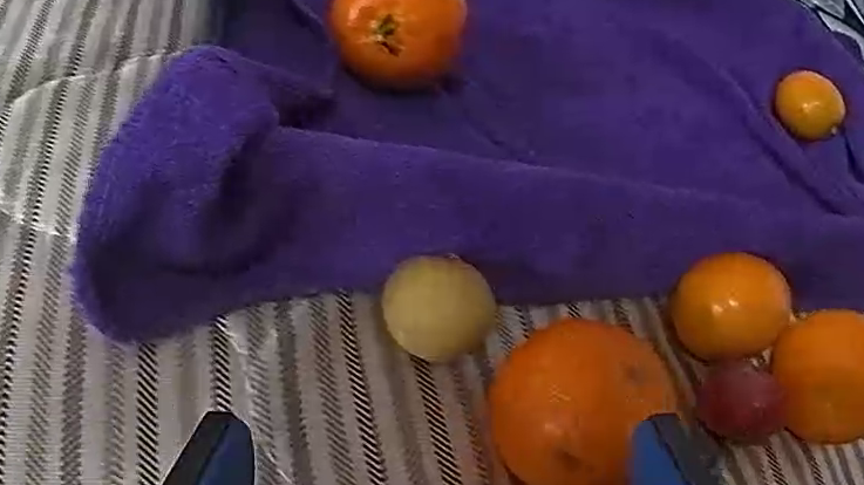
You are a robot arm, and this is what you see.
Which is nearer to us in this shot, the mandarin near (399, 22) or the yellowish fruit near (440, 307)?
A. the mandarin B. the yellowish fruit
B
Quick one: the purple towel near (575, 131) or the small red fruit near (739, 401), which is farther out from the camera?
A. the purple towel B. the small red fruit
A
Camera-to-bigger orange near (575, 407) range?
A. 13.6 cm B. 27.5 cm
A
Taking depth into account, what's the distance between the mandarin near (399, 22) and the purple towel near (575, 131)?
A. 12.3 cm B. 7.7 cm C. 19.6 cm D. 31.1 cm
B
